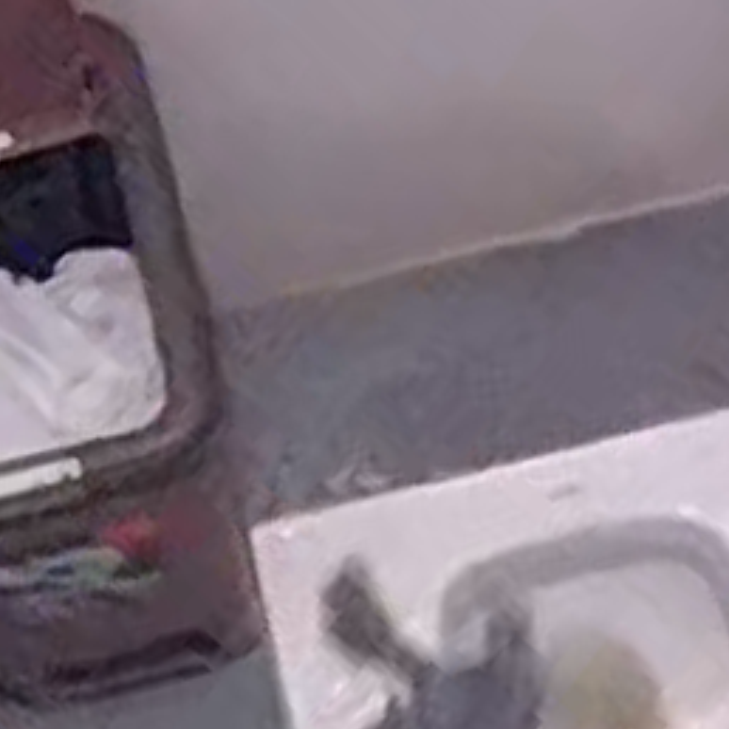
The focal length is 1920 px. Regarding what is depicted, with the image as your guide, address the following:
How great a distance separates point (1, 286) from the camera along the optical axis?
3.713 feet

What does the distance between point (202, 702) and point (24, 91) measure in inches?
15.80

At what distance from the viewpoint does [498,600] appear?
1268 millimetres

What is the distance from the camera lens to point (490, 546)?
126.6 centimetres

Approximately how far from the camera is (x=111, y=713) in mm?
1142

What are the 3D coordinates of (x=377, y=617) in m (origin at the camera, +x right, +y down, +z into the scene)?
(0.008, 0.159, 1.204)

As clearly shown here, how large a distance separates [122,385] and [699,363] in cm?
40.5

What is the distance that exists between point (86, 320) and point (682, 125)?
460 mm

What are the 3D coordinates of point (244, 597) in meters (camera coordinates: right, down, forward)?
(-0.076, 0.148, 1.215)

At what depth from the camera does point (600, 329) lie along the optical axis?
1.318 meters

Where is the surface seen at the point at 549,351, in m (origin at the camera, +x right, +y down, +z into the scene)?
(0.129, -0.009, 1.331)

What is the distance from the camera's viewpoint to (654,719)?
128.5 centimetres

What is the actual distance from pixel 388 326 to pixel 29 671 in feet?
1.176

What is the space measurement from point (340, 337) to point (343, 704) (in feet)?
0.916

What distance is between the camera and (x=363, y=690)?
1.191m

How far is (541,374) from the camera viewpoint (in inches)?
52.66

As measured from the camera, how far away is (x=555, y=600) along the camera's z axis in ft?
4.143
